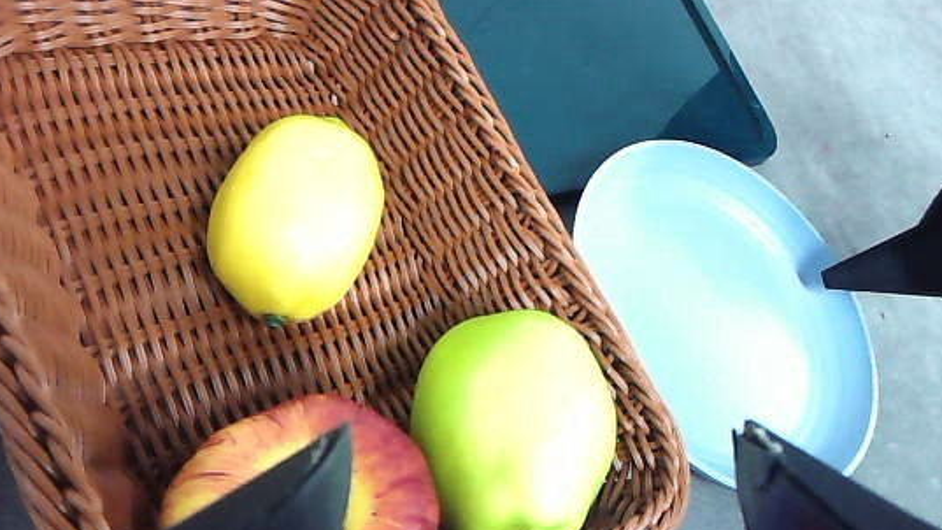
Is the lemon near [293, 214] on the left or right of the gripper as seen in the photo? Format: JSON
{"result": "left"}
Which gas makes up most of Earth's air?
Nitrogen
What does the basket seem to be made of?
Woven wicker or a wicker-like material
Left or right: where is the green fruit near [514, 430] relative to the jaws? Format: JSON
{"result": "left"}
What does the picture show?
A woven basket holding a few pieces of fruit sits beside a pale blue plate and a dark teal flat object, with dark gripper parts in view.
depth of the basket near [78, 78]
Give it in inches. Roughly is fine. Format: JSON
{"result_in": 12}
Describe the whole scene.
A brown woven basket fills the left side and holds a yellow lemon, a green fruit and a red-and-yellow fruit. To its right are a pale blue oval-looking plate and a dark teal flat item on a grey surface. Dark pointed gripper parts reach in from the bottom and right edges.
